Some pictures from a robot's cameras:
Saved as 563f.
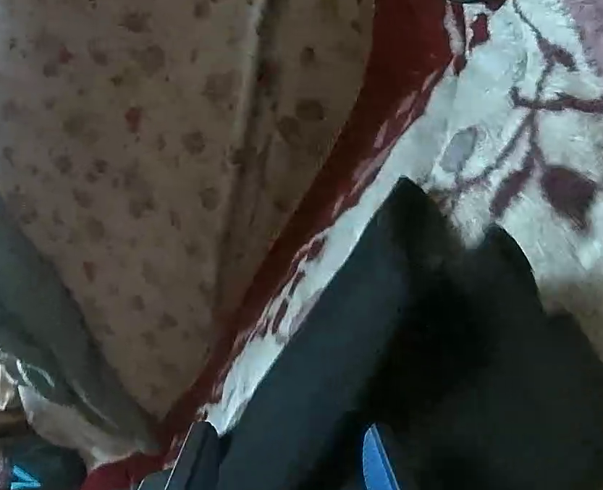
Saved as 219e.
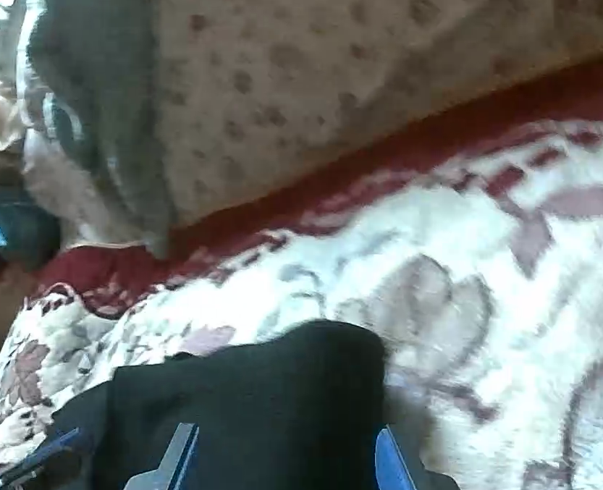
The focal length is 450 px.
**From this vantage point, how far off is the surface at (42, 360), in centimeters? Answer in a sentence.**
The surface at (42, 360) lies at roughly 63.2 centimeters from the camera.

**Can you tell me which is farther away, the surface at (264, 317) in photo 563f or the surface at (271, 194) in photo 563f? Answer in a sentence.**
Given the surface at (264, 317) in photo 563f and the surface at (271, 194) in photo 563f, the farther one from the lens is the surface at (271, 194) in photo 563f.

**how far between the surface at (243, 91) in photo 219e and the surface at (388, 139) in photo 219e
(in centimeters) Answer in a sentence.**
The distance from the surface at (243, 91) in photo 219e to the surface at (388, 139) in photo 219e is 17.4 centimeters.

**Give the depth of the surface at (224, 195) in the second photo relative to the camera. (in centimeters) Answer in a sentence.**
The surface at (224, 195) in the second photo lies at roughly 54.9 centimeters from the camera.

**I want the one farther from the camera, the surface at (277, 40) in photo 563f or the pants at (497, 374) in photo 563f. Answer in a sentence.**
Of the surface at (277, 40) in photo 563f and the pants at (497, 374) in photo 563f, the one sitting further away is the surface at (277, 40) in photo 563f.

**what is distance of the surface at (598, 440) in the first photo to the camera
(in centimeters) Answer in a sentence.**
The depth of the surface at (598, 440) in the first photo is 8.1 centimeters.

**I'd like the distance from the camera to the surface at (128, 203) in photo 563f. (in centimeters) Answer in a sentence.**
By my estimate, the surface at (128, 203) in photo 563f is 53.4 centimeters from the camera.

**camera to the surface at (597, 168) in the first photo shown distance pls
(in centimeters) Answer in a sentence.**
The surface at (597, 168) in the first photo shown has a depth from the camera of 12.1 centimeters.

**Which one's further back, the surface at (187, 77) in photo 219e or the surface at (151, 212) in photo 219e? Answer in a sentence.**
Of the surface at (187, 77) in photo 219e and the surface at (151, 212) in photo 219e, the camera is farther from the surface at (151, 212) in photo 219e.

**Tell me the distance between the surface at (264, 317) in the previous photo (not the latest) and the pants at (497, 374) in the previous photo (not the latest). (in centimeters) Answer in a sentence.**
The distance from the surface at (264, 317) in the previous photo (not the latest) to the pants at (497, 374) in the previous photo (not the latest) is 28.4 centimeters.

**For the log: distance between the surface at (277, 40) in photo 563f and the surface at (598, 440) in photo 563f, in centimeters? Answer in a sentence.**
Measured point to point, the surface at (277, 40) in photo 563f and the surface at (598, 440) in photo 563f are 37.4 centimeters apart.

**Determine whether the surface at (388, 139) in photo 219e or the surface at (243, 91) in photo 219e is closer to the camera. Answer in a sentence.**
The surface at (388, 139) in photo 219e and the surface at (243, 91) in photo 219e differ in depth, and the closer of them is the surface at (388, 139) in photo 219e.

